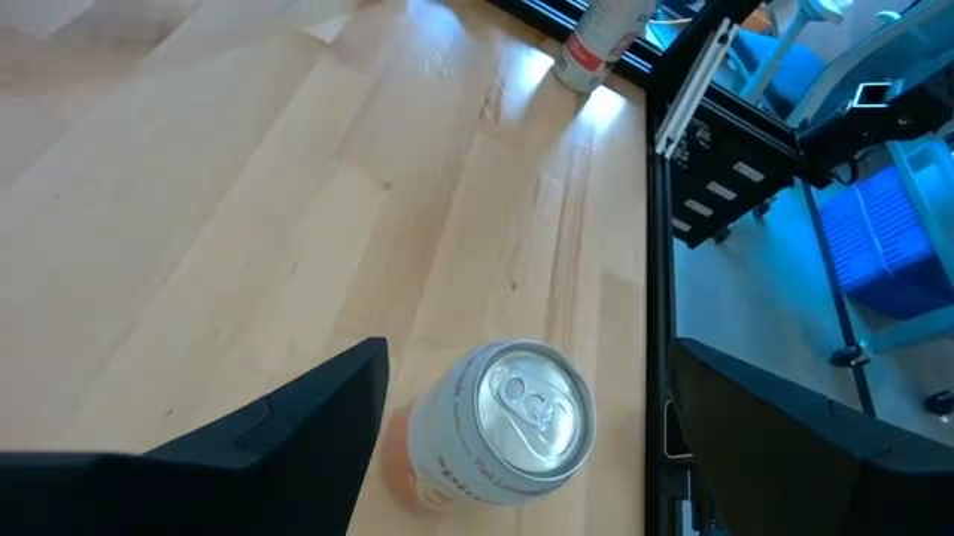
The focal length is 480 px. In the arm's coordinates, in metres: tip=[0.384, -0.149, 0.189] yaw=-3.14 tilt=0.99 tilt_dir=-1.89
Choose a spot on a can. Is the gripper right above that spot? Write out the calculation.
Can: pixel (500, 432)
Spot straight below the gripper: (347, 484)
Offset right in the image ≈ 0.031 m
Offset up in the image ≈ 0.003 m
Image right, in the arm's axes = (cos(yaw), sin(yaw)) = (cos(-3.14), sin(-3.14)) = (-1.000, -0.002)
Image up, in the arm's axes = (-sin(yaw), cos(yaw)) = (0.002, -1.000)
Move = offset right × image right + offset up × image up = 0.031 × (-1.000, -0.002) + 0.003 × (0.002, -1.000) = (-0.031, -0.003) m
New position = tip + move = (0.384, -0.149) + (-0.031, -0.003) = (0.353, -0.152) m
Length of the move = √((-0.031)² + (-0.003)²) = 0.031 m
Lined up (within 0.02 m)? 0.031 ≥ 0.02, so no
